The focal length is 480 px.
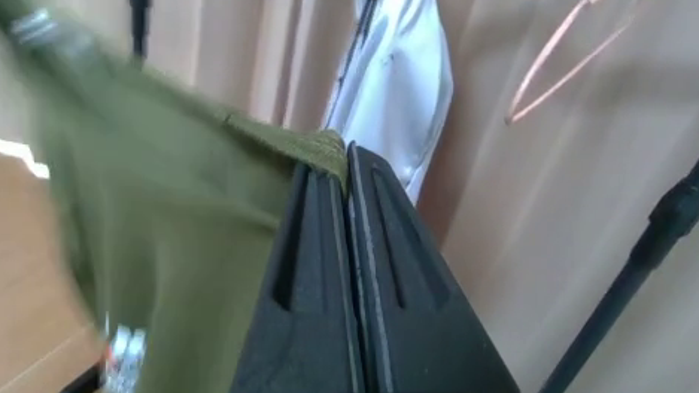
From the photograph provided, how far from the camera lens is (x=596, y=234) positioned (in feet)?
2.742

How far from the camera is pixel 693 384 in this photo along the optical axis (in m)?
0.713

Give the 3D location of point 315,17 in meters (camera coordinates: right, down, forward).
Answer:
(-0.060, -0.311, 0.824)

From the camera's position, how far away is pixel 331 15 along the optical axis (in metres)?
0.813

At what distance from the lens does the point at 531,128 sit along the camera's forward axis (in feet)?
2.594

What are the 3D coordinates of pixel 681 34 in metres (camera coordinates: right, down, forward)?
(0.435, -0.213, 0.664)

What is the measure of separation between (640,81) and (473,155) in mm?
258

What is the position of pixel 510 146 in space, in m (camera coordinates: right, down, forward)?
(0.262, -0.082, 0.816)

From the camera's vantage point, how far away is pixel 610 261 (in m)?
0.855

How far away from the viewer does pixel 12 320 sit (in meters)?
1.029

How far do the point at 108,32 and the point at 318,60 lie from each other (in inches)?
19.15

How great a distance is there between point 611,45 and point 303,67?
1.592 ft

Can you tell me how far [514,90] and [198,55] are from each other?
57.7 centimetres

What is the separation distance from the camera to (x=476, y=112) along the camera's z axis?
0.806 meters

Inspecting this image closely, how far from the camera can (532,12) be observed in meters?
0.707

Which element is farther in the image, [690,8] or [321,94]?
[321,94]

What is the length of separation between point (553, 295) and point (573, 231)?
0.470 ft

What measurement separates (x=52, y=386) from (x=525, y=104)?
1.042 meters

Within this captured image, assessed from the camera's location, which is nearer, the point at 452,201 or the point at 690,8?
the point at 690,8

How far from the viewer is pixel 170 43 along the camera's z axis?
94.4cm

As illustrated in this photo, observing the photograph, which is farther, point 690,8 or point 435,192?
point 435,192
